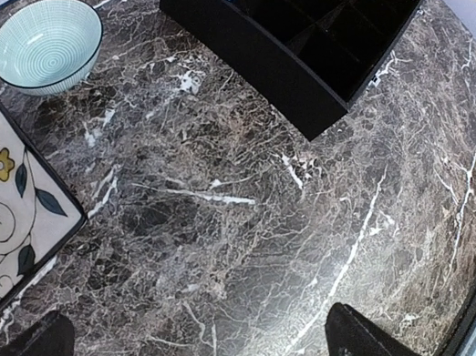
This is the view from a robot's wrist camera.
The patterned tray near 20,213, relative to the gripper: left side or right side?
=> left
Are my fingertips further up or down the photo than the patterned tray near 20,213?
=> down
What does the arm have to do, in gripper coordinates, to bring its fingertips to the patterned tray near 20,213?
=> left by 159 millimeters, down by 55 millimeters, forward by 147 millimeters
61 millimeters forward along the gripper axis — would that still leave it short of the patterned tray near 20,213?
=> yep
